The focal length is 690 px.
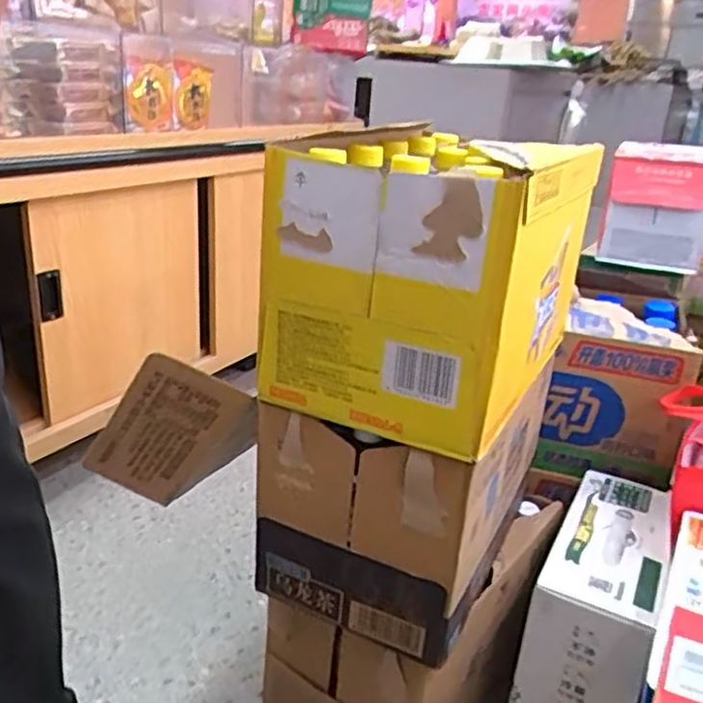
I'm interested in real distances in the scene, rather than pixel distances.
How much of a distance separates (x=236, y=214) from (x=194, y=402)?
754 millimetres

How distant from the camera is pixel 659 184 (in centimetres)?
114.8

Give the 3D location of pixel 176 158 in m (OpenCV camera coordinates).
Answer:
(-0.290, -0.321, 1.140)

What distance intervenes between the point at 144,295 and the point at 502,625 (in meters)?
0.791

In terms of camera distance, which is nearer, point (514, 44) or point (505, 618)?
point (505, 618)

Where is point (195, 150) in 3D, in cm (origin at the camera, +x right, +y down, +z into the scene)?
(-26.3, -33.7, 115.2)

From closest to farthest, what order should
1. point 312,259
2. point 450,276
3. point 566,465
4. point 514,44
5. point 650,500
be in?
point 450,276 < point 312,259 < point 650,500 < point 566,465 < point 514,44

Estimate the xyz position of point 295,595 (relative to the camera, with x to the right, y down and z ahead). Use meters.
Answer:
(-0.054, 0.236, 0.663)

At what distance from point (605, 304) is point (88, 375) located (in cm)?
81.6

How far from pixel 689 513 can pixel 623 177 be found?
711 millimetres

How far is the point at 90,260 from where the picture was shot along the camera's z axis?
3.549 feet

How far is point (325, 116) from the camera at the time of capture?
156.1 cm

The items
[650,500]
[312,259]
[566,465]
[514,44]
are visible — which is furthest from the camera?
[514,44]

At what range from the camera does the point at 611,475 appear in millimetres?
906

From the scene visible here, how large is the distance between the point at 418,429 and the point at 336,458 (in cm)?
9.2

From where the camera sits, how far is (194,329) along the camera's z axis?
1.331 metres

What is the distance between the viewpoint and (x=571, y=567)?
0.721 meters

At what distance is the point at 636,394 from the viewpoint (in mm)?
867

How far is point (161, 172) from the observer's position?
1.124m

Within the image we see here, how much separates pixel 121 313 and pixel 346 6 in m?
0.988

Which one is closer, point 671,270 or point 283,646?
point 283,646

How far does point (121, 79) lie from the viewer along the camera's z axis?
41.11 inches

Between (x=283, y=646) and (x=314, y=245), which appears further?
(x=283, y=646)
